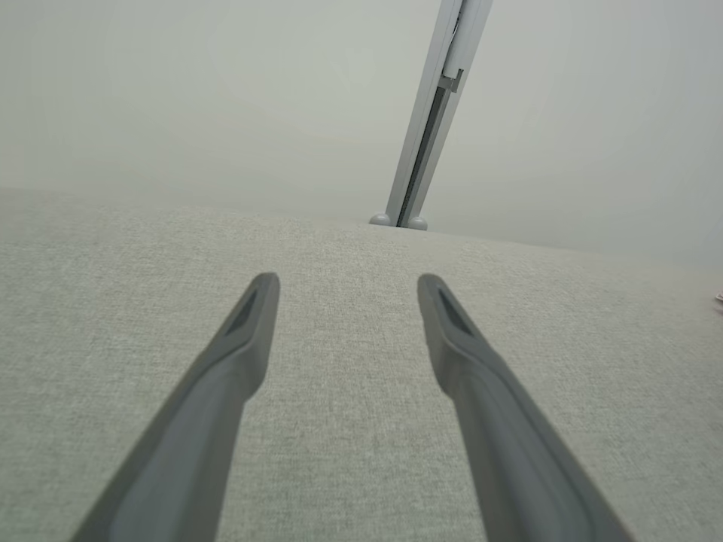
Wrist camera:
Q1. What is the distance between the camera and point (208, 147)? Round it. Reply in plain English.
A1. In camera coordinates, point (208, 147) has a depth of 58 centimetres.

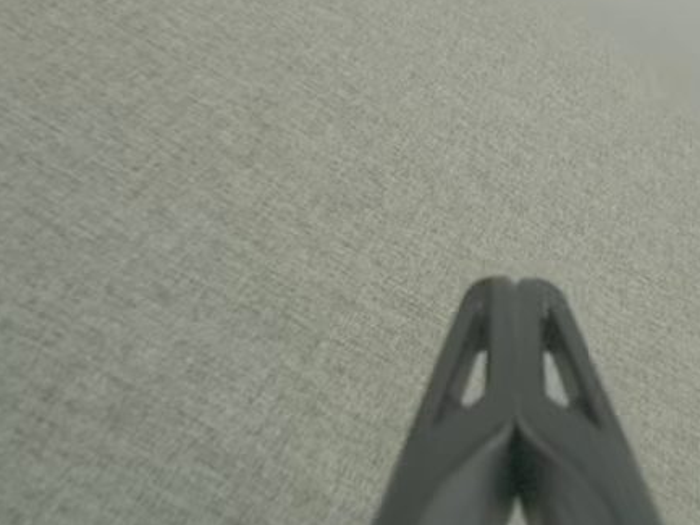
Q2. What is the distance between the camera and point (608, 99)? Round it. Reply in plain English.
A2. In camera coordinates, point (608, 99) has a depth of 33 centimetres.

